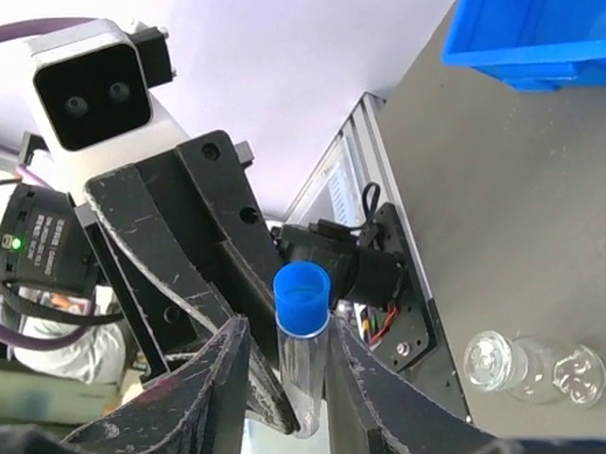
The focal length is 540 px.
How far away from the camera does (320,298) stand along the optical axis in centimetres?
11.9

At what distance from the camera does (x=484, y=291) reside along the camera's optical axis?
1.559 feet

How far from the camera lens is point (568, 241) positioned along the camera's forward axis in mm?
409

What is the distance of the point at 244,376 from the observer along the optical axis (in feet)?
0.395

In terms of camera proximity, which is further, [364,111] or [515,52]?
[364,111]

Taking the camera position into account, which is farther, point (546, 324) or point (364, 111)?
point (364, 111)

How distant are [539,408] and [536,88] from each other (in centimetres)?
26.6

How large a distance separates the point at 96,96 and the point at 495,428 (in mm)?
382

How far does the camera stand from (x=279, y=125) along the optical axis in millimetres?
797

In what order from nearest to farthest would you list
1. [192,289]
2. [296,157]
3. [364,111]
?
[192,289]
[364,111]
[296,157]

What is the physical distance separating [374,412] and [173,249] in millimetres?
129

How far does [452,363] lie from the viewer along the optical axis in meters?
0.490

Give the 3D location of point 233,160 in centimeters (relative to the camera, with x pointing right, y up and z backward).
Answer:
(-2.8, 2.7, -21.8)

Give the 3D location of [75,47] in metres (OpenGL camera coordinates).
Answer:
(-0.086, 0.068, -0.204)

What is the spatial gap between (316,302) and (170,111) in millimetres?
692

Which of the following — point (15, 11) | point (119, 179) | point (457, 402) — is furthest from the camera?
point (15, 11)

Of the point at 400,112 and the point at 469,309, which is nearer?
the point at 469,309

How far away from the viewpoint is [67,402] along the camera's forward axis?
435.1 cm

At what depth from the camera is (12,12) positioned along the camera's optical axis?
2.093ft

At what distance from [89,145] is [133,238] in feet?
0.189

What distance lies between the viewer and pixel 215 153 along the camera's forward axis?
22.1 centimetres

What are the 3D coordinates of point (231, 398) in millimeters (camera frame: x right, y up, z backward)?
(-13, -33, -100)

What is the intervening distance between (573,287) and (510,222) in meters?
0.090
